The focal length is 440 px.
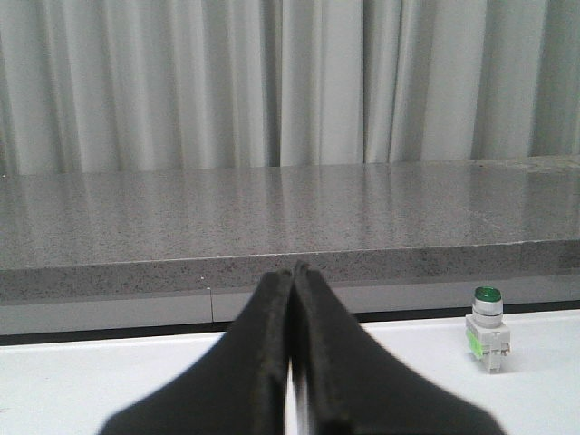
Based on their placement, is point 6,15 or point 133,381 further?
point 6,15

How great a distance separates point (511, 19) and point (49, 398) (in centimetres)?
124.6

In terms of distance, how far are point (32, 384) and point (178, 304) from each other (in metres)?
0.16

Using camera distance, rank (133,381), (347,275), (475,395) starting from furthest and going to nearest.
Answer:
(347,275)
(133,381)
(475,395)

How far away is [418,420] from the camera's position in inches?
2.27

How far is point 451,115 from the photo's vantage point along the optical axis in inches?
46.52

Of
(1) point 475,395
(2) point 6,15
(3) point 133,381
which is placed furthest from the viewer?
(2) point 6,15

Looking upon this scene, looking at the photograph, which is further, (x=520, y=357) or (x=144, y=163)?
(x=144, y=163)

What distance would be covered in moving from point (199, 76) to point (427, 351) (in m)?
0.83

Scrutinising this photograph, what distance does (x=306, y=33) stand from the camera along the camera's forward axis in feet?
3.58

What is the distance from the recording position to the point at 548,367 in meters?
0.45

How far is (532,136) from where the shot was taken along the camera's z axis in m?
1.19

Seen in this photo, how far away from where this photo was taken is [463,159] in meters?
1.19

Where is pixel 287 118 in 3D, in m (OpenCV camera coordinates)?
(-0.008, -0.199, 1.116)

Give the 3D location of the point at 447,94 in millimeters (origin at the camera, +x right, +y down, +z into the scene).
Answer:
(410, -269, 1172)

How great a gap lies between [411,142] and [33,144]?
3.151 feet

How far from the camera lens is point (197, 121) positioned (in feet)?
3.66

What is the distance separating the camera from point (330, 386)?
6.7cm

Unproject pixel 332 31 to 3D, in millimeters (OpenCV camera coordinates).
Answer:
(99, -397, 1066)

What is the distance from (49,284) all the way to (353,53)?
84.1 cm

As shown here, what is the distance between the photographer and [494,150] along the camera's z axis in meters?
1.22

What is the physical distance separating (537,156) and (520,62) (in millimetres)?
251

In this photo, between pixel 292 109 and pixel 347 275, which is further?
pixel 292 109
